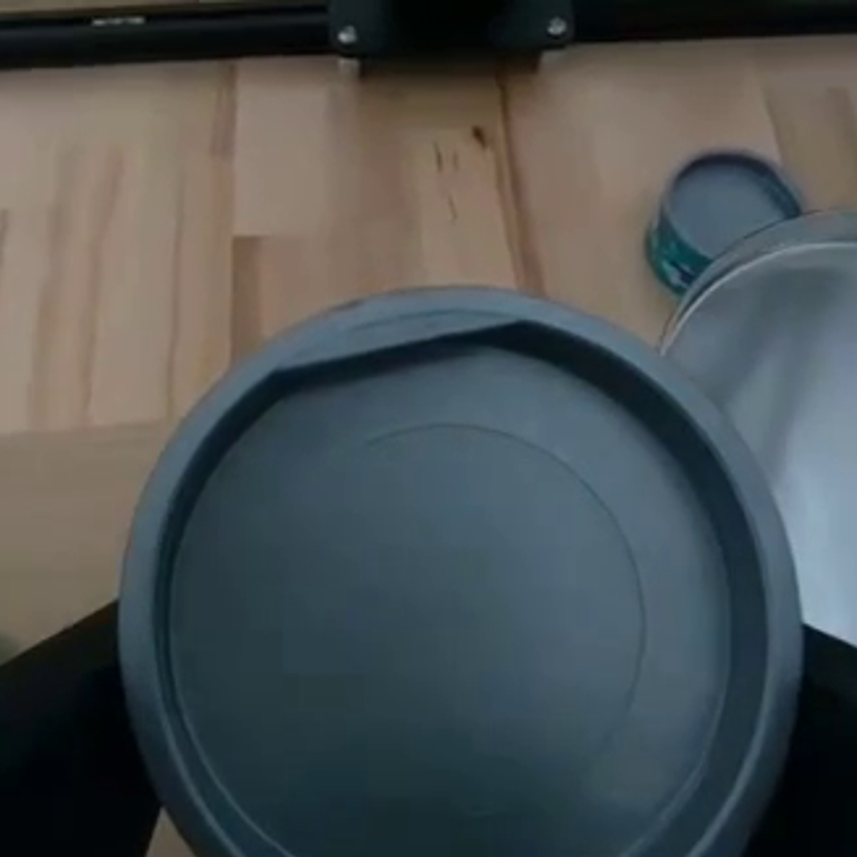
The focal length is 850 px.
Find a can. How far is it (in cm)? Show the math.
Position in the image: (729, 192)
Endpoints: (647, 252), (775, 166)
Size in pixels = √((775 − 647)² + (252 − 166)²) = 154 px
Actual size ≈ 6.9 cm
Distance from the camera = focal length × actual size ÷ size in pixels = 850 × 6.9 ÷ 154 = 38.1 cm
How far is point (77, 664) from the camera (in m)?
0.078
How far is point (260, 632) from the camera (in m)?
0.085
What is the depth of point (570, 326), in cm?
8.3
